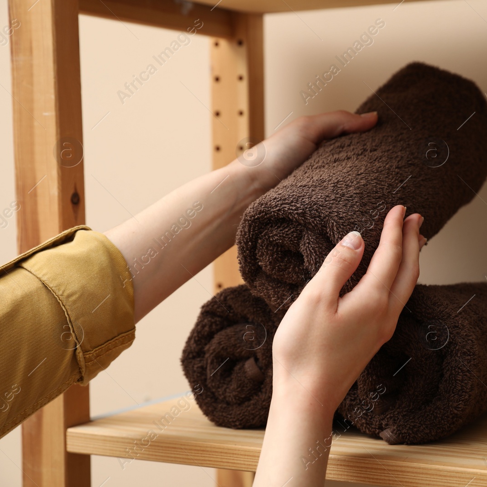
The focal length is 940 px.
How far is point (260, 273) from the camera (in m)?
0.860
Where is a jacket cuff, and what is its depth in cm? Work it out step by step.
Location: (89, 295)
Edges: (68, 230), (109, 363)
Size in the image = √((109 - 68)² + (363 - 230)²) = 139 px
Real size ≈ 13.1 cm
Depth = focal length · real size / size in the image = 940 · 13.1 / 139 = 88.6 cm
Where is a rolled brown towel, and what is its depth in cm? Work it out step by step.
Location: (372, 181)
Edges: (243, 275), (484, 98)
Size in the image = √((484 - 243)² + (275 - 98)²) = 299 px
Real size ≈ 28.7 cm
Depth = focal length · real size / size in the image = 940 · 28.7 / 299 = 90.2 cm
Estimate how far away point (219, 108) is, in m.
1.264
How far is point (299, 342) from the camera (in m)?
0.778
